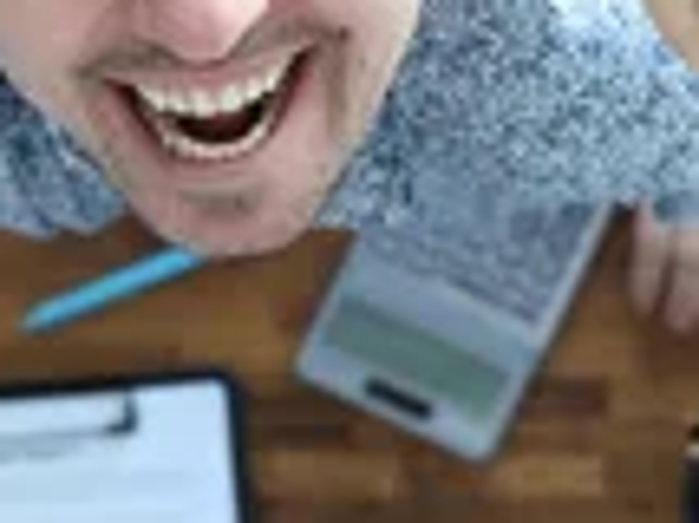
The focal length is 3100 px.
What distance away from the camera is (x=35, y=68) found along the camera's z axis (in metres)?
1.21

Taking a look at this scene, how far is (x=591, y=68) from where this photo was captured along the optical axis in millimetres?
1356

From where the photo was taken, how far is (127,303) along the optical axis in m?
1.52

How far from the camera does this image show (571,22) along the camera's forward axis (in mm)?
1347

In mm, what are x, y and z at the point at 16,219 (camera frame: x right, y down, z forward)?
(-155, -20, 1471)

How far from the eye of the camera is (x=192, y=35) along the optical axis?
3.83ft

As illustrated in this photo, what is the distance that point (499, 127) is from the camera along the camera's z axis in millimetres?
1394

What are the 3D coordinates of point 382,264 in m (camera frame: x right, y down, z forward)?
(0.02, 0.00, 1.51)

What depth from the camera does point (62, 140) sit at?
1411 millimetres

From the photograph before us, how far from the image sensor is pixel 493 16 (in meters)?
1.36

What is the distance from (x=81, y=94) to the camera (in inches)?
48.3
